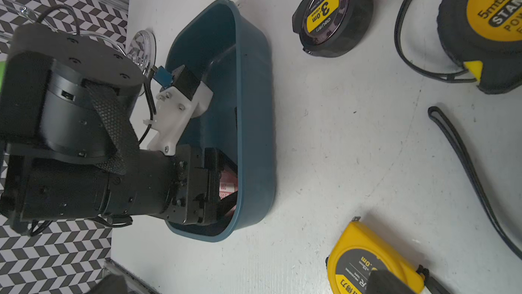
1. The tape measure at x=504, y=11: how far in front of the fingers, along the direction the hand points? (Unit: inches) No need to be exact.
About 3 inches.
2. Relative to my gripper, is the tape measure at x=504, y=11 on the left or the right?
Right.
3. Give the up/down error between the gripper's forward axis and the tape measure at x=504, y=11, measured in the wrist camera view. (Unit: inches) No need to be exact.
Up 3 inches.
